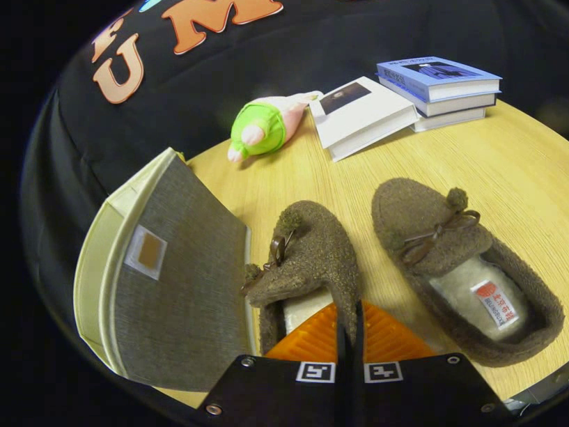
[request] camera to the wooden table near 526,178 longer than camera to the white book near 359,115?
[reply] Nope.
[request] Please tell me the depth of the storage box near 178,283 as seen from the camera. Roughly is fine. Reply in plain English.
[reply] Its depth is about 17 cm.
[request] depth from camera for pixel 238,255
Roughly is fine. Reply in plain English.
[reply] About 27 cm from the camera.
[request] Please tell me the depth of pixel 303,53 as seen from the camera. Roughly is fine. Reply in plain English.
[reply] 53 cm or so.
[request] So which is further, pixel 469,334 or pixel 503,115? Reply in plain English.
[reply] Pixel 503,115 is more distant.
